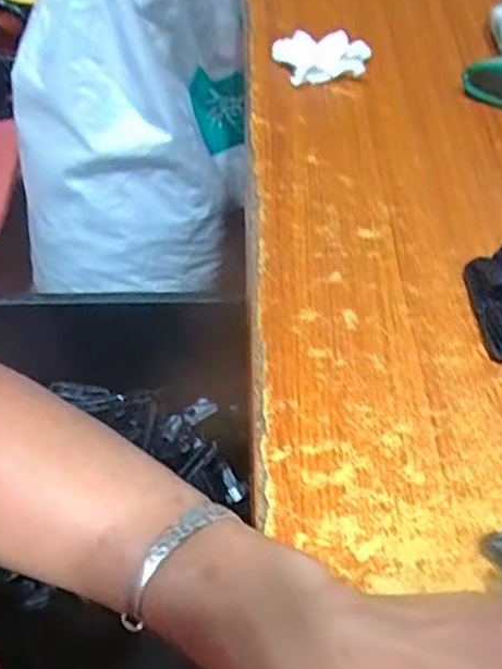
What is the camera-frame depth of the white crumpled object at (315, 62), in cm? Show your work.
Opposite edges: (273, 60), (370, 48)
Real span parallel to the image plane ≈ 7.7 cm
Span in the image = sqrt((370 - 273)^2 + (60 - 48)^2) = 98 px
Focal length ≈ 630 px
Depth = focal length * real span / span in the image = 630 * 7.7 / 98 = 49.5 cm
